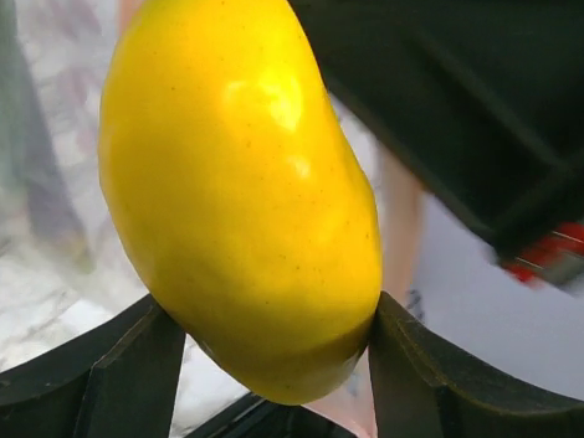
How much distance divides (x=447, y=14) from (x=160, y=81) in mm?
65

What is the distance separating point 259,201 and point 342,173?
0.064ft

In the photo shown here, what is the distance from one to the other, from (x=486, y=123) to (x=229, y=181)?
63 mm

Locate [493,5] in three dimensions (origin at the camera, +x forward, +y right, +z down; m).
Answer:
(0.105, 0.043, -0.046)

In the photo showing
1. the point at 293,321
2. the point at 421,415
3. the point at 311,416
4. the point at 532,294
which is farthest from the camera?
the point at 532,294

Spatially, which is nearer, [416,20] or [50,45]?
[416,20]

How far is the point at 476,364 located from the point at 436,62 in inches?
2.64

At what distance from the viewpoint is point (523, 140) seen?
0.11m

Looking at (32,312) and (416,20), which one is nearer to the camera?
(416,20)

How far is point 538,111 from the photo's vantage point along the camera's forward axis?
0.11 metres

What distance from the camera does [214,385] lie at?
49.8 cm

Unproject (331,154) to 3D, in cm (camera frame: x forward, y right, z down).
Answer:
(9.8, 0.8, -1.3)

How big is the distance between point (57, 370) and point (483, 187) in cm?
10.0

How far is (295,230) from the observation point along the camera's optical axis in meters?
0.10

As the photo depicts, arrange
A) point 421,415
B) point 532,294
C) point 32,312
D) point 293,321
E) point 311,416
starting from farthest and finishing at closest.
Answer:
1. point 532,294
2. point 311,416
3. point 32,312
4. point 293,321
5. point 421,415

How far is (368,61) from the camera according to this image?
4.56 inches

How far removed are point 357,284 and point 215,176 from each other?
4.2 centimetres

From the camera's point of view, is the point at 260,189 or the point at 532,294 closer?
the point at 260,189

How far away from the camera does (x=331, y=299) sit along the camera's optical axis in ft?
0.35

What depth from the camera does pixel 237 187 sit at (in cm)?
9.2

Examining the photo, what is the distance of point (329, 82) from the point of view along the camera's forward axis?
0.393 feet

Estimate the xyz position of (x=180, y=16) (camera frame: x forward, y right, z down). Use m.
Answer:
(0.088, -0.020, -0.036)

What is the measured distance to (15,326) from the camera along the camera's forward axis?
0.37 metres
